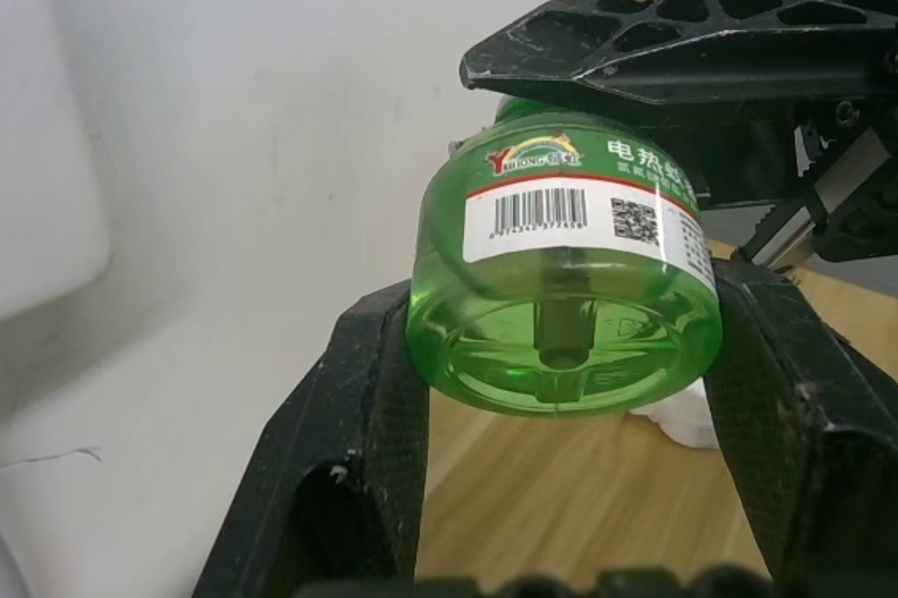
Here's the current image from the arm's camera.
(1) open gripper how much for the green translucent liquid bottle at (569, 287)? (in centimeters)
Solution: About 4.0 centimeters.
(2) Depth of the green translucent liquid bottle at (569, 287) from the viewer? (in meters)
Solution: It's about 0.075 meters away.
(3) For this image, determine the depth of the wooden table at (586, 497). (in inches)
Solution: Somewhere near 13.2 inches.
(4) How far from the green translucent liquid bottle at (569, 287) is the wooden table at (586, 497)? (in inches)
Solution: Best guess: 11.6 inches.
